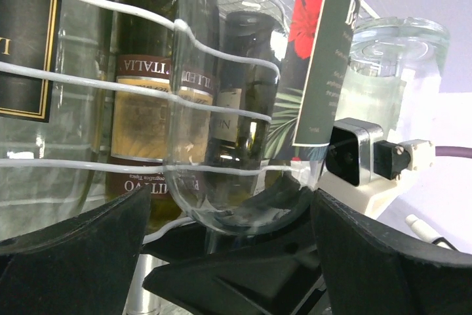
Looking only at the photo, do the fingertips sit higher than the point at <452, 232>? Yes.
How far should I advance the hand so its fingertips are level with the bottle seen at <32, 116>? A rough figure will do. I'd say 2 cm.
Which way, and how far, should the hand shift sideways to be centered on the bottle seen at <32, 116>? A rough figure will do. 10 cm left, more or less.
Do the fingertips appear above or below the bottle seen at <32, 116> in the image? The fingertips appear below the bottle seen at <32, 116> in the image.
